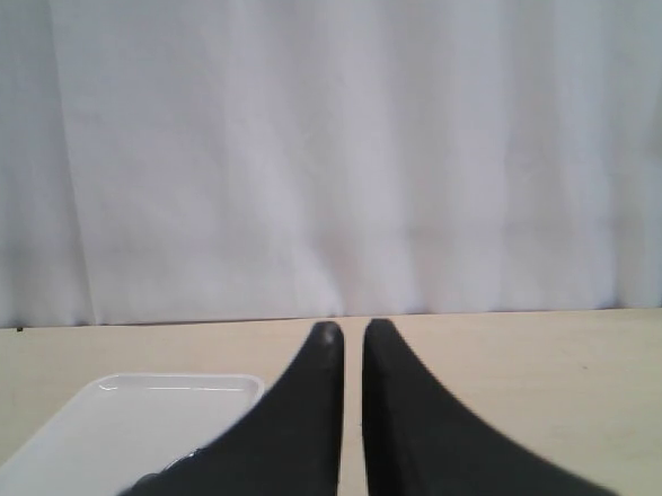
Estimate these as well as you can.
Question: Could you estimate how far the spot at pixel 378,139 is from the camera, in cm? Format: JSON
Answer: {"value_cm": 65.2}

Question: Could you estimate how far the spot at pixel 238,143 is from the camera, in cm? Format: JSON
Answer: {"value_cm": 66.5}

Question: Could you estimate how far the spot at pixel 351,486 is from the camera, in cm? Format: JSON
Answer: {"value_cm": 44.4}

